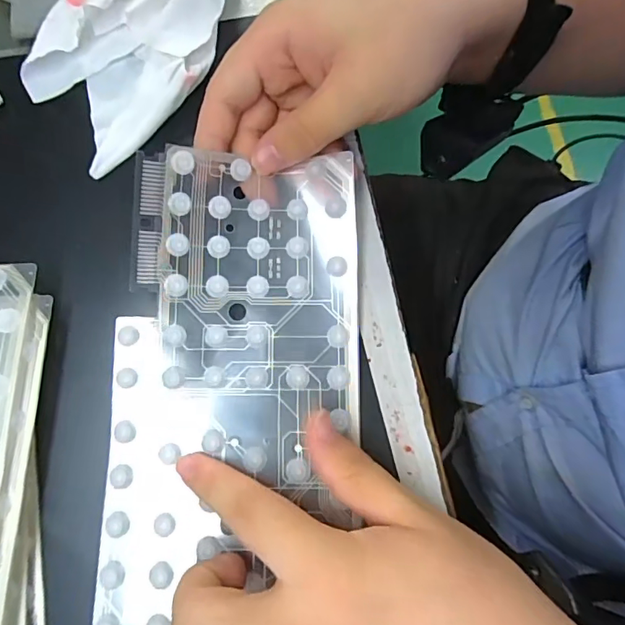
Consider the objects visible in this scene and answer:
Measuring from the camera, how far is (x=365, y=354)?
0.238 m

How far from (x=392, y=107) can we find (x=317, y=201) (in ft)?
0.177

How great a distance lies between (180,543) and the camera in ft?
0.707

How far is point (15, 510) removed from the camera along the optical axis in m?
0.201

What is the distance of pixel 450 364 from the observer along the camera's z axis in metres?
0.420

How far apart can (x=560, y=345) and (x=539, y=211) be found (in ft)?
0.564

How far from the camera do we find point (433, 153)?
28.5 cm

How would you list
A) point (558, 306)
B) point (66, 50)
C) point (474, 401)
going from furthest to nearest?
1. point (474, 401)
2. point (558, 306)
3. point (66, 50)

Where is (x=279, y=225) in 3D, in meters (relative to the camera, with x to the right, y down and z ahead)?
(-0.016, -0.043, 0.236)

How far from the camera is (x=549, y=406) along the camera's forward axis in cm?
32.2

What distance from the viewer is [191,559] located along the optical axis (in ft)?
0.702

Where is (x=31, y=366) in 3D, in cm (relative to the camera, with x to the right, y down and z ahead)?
(-12.3, 2.3, 21.2)

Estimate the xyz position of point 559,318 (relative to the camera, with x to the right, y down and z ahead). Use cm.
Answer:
(16.0, 0.3, 32.9)

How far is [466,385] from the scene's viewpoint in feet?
1.264

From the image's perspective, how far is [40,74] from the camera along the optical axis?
9.93 inches

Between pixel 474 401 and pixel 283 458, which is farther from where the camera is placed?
pixel 474 401

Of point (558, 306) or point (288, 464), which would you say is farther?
point (558, 306)

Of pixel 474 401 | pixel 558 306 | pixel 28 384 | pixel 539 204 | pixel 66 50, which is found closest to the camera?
pixel 28 384

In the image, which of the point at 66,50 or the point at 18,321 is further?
the point at 66,50

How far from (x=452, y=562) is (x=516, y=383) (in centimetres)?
19.3

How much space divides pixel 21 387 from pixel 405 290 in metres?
0.450

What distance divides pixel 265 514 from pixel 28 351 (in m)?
0.123

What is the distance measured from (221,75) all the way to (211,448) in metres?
0.166
